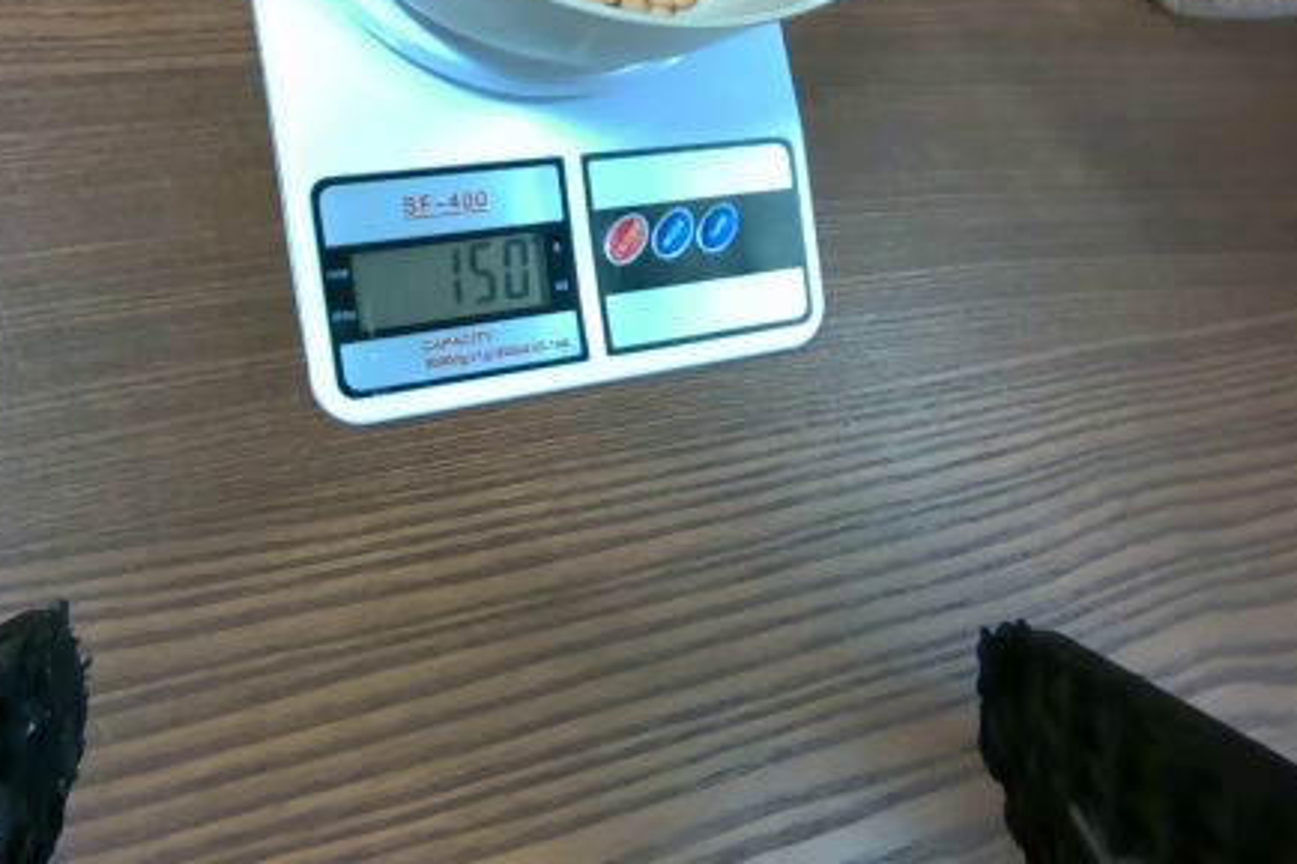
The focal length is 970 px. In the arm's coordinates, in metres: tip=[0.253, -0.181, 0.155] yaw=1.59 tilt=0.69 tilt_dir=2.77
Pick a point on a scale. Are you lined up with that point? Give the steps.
Scale: at (557, 237)
Going straight down, the gripper lands at: (356, 561)
Offset right in the picture ≈ 0.047 m
Offset up in the picture ≈ 0.086 m
Picture right, in the arm's axes = (cos(yaw), sin(yaw)) = (cos(1.59), sin(1.59)) = (-0.019, 1.000)
Picture up, in the arm's axes = (-sin(yaw), cos(yaw)) = (-1.000, -0.019)
Move = offset right × picture right + offset up × picture up = 0.047 × (-0.019, 1.000) + 0.086 × (-1.000, -0.019) = (-0.087, 0.045) m
Target = tip + move = (0.253, -0.181) + (-0.087, 0.045) = (0.166, -0.136) m
Length of the move = √((-0.087)² + 0.045²) = 0.098 m
Lined up (within 0.02 m)? 0.098 ≥ 0.02, so no
